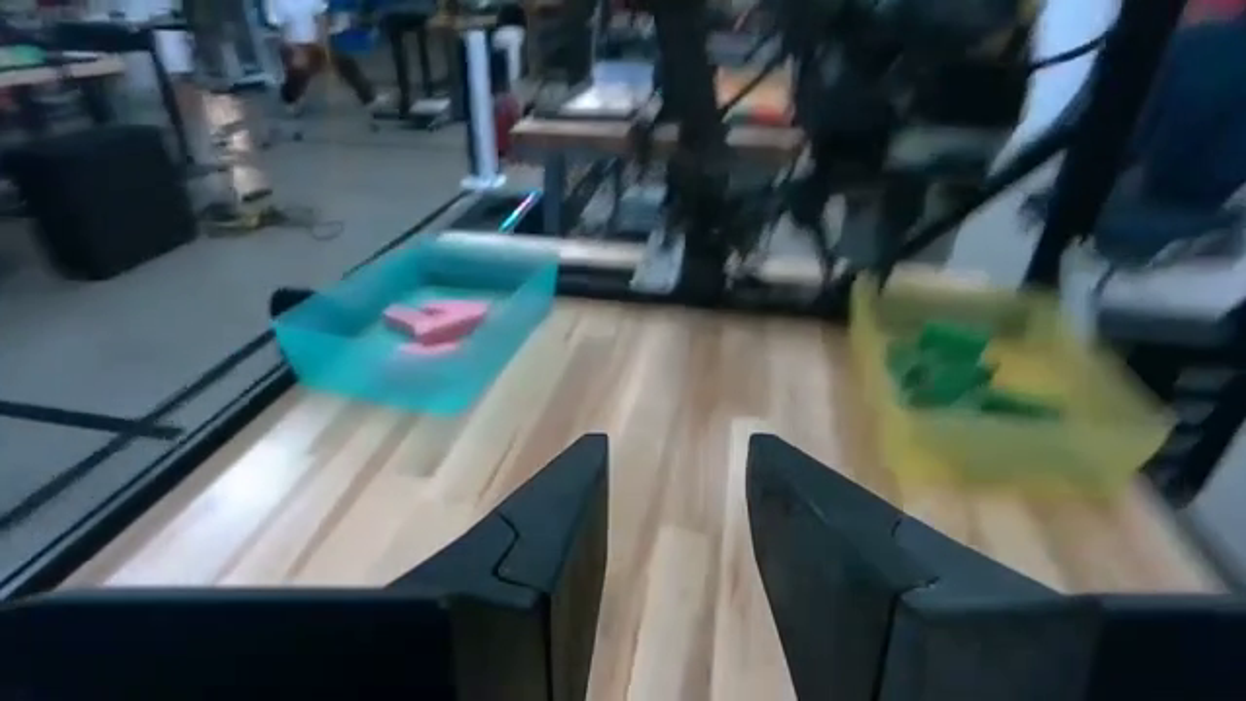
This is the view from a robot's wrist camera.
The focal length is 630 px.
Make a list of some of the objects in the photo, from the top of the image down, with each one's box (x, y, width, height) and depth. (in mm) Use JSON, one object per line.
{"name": "black box", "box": [6, 125, 191, 155], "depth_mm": 2883}
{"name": "teal plastic bin", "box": [275, 240, 282, 175], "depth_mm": 539}
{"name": "yellow plastic bin", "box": [851, 273, 323, 220], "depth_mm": 443}
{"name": "pink block", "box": [413, 302, 76, 43], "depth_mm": 656}
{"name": "pink block", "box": [384, 304, 42, 33], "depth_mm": 680}
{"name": "green block", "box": [917, 321, 74, 41], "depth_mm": 633}
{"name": "green block", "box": [886, 343, 41, 46], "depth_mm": 608}
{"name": "green block", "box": [905, 364, 88, 43], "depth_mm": 581}
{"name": "green block", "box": [979, 389, 84, 32], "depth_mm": 549}

